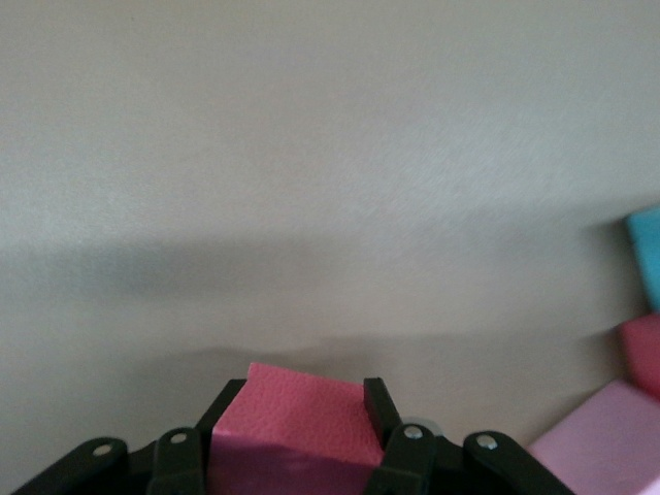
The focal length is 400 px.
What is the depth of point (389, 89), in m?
0.21
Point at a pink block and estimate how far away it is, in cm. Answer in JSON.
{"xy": [294, 433], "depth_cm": 12.1}
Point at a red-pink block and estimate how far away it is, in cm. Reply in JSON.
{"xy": [640, 334], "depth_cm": 21.6}
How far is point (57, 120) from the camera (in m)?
0.21
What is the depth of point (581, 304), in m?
0.22
